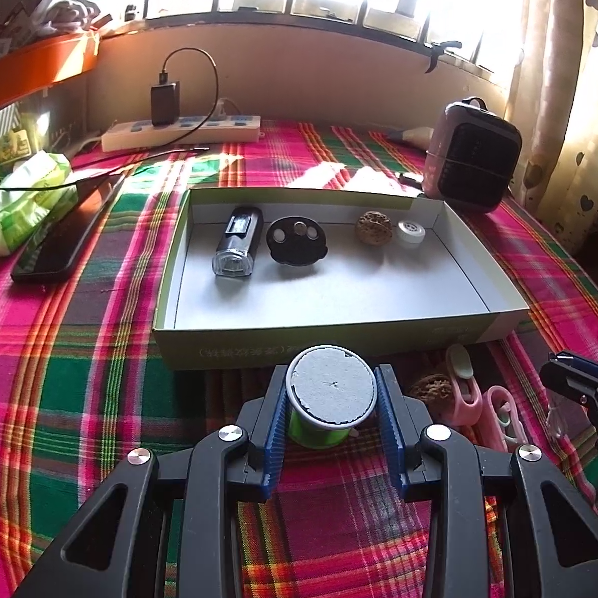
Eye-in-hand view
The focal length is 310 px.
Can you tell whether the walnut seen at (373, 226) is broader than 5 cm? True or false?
False.
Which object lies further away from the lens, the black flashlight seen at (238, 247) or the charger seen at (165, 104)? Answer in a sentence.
Out of the black flashlight seen at (238, 247) and the charger seen at (165, 104), the one further from the camera is the charger.
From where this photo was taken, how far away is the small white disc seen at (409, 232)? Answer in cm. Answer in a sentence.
In camera coordinates, the small white disc seen at (409, 232) has a depth of 26.0 cm.
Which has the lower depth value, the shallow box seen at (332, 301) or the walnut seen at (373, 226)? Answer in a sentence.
Of the shallow box seen at (332, 301) and the walnut seen at (373, 226), nearest the camera position is the shallow box.
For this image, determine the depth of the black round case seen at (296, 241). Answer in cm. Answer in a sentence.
The black round case seen at (296, 241) sits 22.6 cm from the camera.
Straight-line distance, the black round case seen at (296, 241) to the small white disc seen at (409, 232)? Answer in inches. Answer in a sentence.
A straight line from the black round case seen at (296, 241) to the small white disc seen at (409, 232) would be 4.0 in long.
